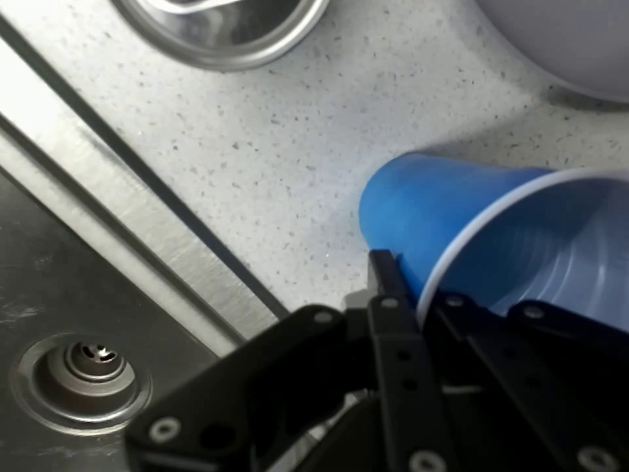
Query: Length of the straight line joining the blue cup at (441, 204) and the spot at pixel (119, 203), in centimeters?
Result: 15.4 cm
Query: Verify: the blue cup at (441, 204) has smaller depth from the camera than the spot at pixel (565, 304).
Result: Yes
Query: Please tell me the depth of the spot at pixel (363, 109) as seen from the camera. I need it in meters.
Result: 0.225 m
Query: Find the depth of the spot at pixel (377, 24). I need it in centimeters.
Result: 21.0 cm
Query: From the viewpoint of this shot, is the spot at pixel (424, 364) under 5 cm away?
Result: No
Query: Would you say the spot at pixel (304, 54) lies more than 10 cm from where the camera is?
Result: Yes
